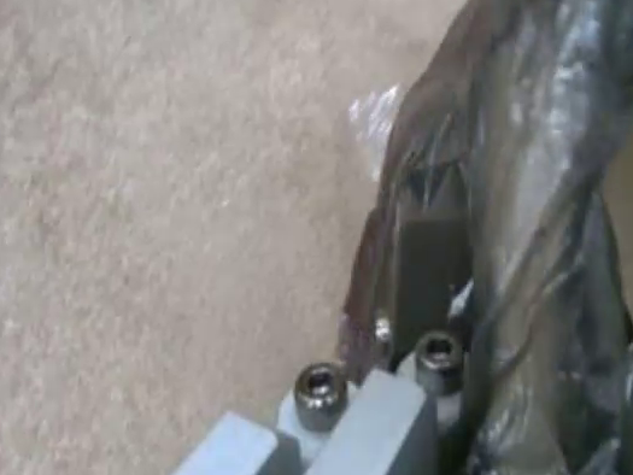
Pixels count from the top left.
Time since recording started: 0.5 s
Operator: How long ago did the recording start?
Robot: The recording started 0.5 seconds ago.
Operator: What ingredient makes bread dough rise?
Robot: Yeast
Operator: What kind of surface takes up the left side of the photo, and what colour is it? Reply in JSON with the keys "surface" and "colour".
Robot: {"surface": "carpet-like floor", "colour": "beige"}
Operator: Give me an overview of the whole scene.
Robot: The left side of the view is mostly an empty, speckled beige surface. On the right is a bunched-up, shiny plastic wrapping that is dark and partly see-through. Pale grey gripper parts with two round metal bolts come in from the bottom edge.
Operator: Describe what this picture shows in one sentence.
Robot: Light grey gripper parts with metal bolts are in front of something wrapped in shiny, dark see-through plastic, with a beige speckled surface beside it.
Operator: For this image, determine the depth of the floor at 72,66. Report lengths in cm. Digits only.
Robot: 39.2
